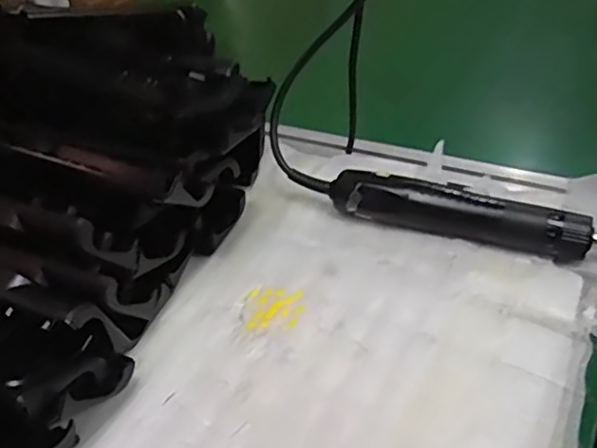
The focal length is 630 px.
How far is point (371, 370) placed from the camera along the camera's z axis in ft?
1.34

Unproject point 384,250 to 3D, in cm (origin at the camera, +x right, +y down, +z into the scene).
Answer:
(6.8, 2.1, 50.1)

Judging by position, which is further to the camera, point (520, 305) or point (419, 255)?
point (419, 255)

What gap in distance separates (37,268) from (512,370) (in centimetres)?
31.2

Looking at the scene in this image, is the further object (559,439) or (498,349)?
(498,349)

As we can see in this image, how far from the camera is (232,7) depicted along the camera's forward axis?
1389 mm

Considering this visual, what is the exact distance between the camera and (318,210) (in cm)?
54.3

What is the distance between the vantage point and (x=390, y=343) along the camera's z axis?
42.5 centimetres

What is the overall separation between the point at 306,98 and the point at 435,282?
0.97 meters

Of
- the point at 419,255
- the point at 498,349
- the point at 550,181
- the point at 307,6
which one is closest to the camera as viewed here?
the point at 498,349

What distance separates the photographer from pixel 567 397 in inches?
15.28

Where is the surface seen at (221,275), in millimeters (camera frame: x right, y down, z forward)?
(-60, 40, 496)

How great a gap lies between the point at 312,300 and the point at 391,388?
94 millimetres

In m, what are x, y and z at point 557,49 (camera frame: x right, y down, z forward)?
(0.515, -0.346, 1.257)

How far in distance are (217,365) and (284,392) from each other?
5.2 centimetres

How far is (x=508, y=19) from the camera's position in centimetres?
126.1

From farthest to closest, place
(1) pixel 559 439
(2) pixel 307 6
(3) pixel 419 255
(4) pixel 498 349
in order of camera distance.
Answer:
(2) pixel 307 6
(3) pixel 419 255
(4) pixel 498 349
(1) pixel 559 439

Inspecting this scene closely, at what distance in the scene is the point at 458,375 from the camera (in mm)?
404

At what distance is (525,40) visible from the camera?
4.221 ft

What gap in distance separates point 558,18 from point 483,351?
958 millimetres

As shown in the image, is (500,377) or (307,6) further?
(307,6)

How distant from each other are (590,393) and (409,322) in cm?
11.9

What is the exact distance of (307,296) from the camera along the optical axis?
46.5cm
